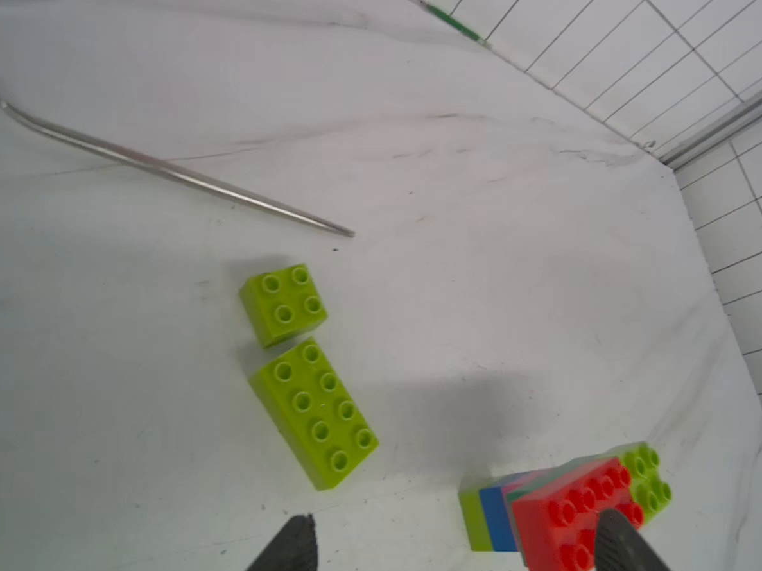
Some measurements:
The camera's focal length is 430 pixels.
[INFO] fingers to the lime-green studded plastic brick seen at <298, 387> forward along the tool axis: 11 centimeters
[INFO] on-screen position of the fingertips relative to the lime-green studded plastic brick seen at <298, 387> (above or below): Below
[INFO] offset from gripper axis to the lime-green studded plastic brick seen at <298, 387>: Left 7 centimeters and down 5 centimeters
